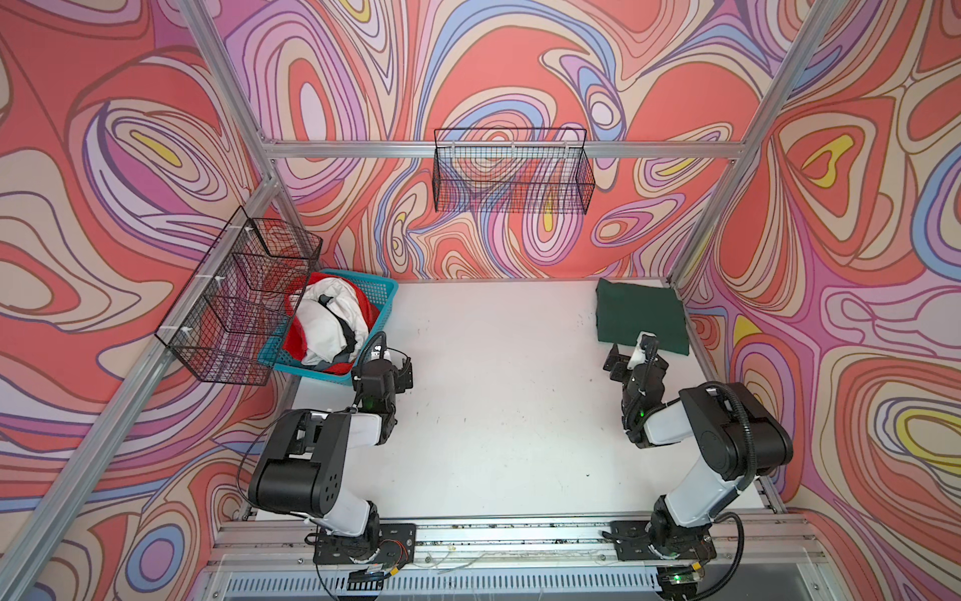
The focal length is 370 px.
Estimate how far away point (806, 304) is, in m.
0.76
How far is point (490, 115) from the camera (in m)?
0.90
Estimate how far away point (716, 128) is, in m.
0.92
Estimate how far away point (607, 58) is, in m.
0.82
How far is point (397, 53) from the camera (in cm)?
80.0
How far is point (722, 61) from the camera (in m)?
0.82
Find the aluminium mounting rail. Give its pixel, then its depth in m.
(517, 561), 0.733 m
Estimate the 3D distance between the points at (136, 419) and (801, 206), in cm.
128.7
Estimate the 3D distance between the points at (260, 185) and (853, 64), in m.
1.29
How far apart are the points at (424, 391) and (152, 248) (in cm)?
62.3
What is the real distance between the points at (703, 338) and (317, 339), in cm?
113.0
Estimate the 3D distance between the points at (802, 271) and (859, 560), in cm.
54.7
